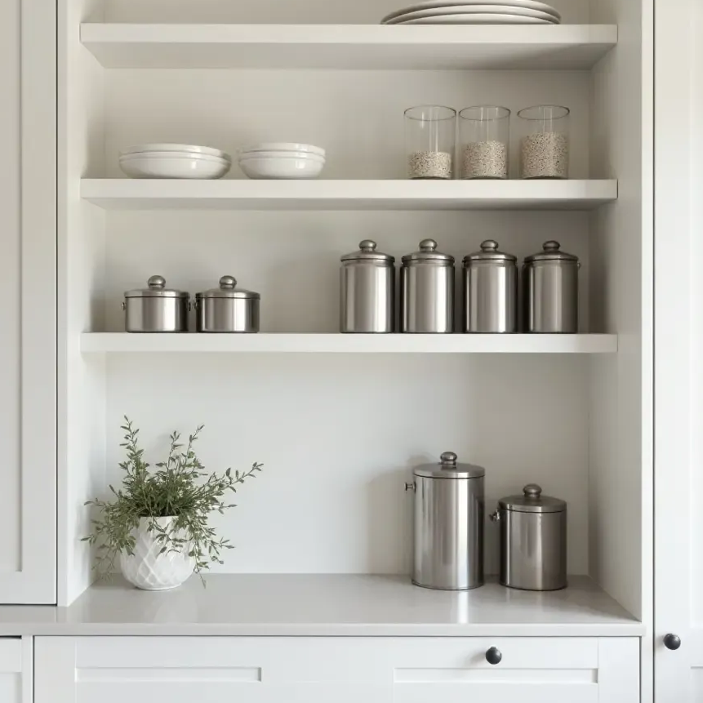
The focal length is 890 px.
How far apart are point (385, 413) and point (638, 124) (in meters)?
0.94

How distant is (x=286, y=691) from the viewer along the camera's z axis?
1.90m

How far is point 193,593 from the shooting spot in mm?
2143

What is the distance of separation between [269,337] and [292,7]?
91 cm

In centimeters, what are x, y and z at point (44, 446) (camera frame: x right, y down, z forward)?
(-69, 21, 198)

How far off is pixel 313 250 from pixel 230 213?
0.78 feet

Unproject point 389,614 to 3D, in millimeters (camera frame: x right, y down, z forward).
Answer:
(83, 582, 1975)

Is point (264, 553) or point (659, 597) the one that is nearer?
point (659, 597)

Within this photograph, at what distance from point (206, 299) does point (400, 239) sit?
0.55 metres

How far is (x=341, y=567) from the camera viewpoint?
2.34 m

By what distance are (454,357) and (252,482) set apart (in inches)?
24.6

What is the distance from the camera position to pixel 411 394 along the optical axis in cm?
235

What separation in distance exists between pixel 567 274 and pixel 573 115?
0.48 meters

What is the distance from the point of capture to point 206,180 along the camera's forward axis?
6.82 feet

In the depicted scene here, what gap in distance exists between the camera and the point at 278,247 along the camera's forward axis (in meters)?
2.34

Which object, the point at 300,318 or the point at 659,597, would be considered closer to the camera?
the point at 659,597

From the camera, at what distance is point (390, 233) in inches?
92.1

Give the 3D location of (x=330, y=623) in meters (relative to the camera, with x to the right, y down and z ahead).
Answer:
(-0.05, 0.58, 1.91)

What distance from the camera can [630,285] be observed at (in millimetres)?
1992

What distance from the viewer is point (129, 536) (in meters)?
2.14
